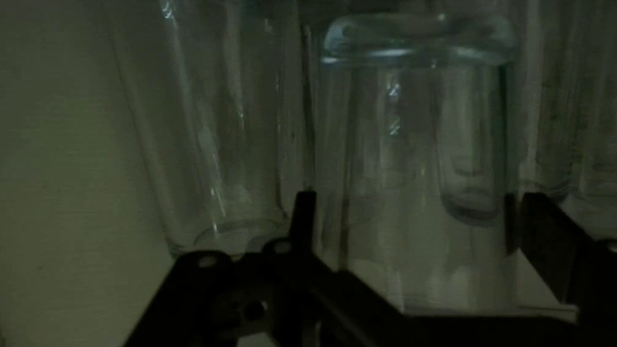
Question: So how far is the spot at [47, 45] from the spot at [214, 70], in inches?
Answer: It comes to 2.7 inches.

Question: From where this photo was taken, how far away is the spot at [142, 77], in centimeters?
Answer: I'd say 22.1 centimeters.

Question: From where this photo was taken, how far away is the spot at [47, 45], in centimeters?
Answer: It's roughly 17.9 centimeters from the lens.

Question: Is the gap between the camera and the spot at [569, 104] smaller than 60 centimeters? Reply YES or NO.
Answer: YES

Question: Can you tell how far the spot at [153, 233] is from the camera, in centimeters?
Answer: Roughly 22.8 centimeters.

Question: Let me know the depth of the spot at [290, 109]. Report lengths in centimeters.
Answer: 24.8 centimeters or so.

